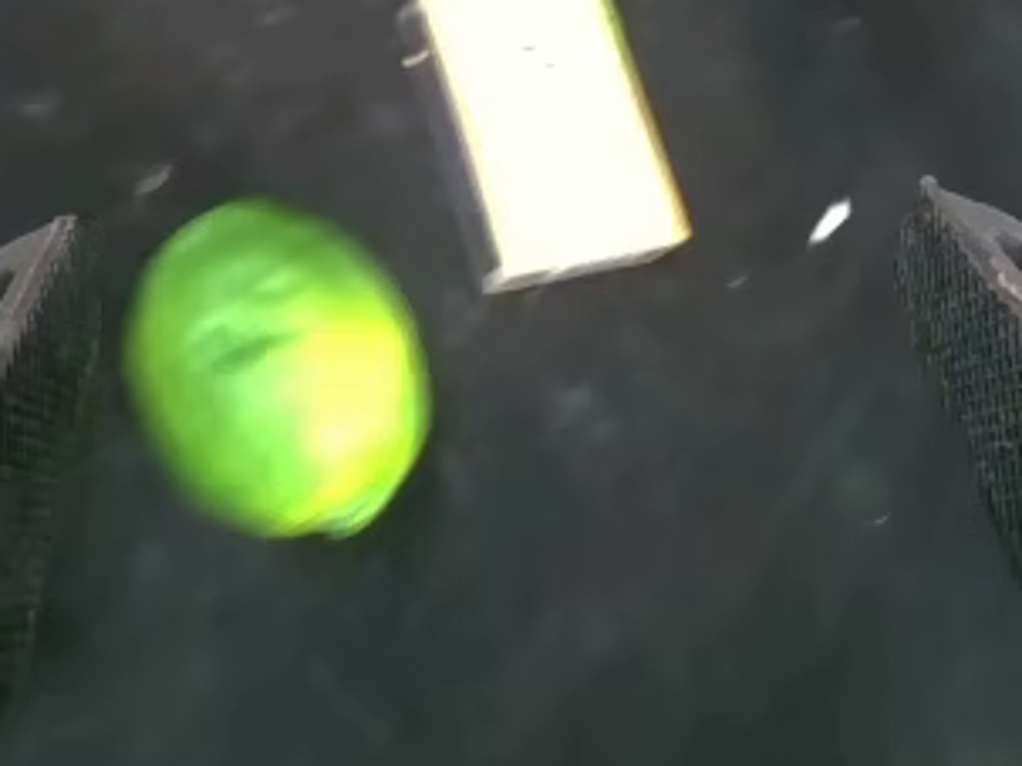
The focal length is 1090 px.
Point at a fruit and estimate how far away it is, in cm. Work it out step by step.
Pixel: (274, 376)
Endpoints: (278, 204), (278, 538)
Apparent span = 538 - 204 = 334 px
True span ≈ 7.8 cm
Depth = focal length · true span / apparent span = 1090 · 7.8 / 334 = 25.5 cm
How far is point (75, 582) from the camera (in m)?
0.264
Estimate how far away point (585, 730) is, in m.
0.296
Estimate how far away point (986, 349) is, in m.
0.102
